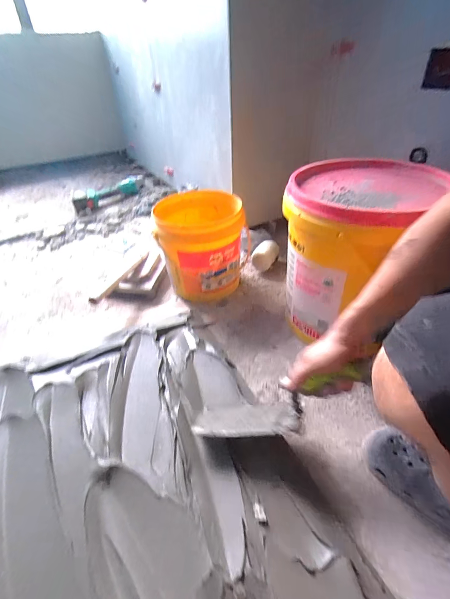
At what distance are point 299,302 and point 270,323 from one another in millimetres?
141

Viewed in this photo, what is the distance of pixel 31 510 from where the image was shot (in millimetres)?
440

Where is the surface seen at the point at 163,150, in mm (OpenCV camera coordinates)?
(-286, -693, 1444)

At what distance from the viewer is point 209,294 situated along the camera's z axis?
2.932ft

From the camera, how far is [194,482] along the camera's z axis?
47.6 cm

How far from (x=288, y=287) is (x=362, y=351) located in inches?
11.90

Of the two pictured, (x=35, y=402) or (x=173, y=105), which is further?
(x=173, y=105)

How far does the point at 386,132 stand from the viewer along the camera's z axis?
89.6 cm

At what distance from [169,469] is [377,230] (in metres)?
0.499

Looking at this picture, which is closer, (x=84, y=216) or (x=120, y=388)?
(x=120, y=388)

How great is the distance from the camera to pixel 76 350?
0.826 m

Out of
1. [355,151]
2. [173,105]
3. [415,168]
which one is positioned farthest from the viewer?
[173,105]

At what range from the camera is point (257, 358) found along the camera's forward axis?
71.1cm

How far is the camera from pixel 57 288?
96.2 centimetres

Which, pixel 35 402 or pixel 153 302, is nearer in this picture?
pixel 35 402

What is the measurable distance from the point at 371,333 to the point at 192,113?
3.344 feet

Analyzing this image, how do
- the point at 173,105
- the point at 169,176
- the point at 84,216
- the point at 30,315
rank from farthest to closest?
the point at 169,176 > the point at 84,216 > the point at 173,105 > the point at 30,315

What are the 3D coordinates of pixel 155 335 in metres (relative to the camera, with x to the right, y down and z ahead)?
(-0.165, 0.087, 0.741)

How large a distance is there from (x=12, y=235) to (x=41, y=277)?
0.374 meters

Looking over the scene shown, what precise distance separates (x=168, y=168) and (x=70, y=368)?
43.30 inches

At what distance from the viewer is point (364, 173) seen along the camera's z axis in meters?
0.680

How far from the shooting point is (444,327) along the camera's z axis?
0.190 m

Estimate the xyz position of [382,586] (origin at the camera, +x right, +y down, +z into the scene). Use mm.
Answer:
(199, 363, 393)
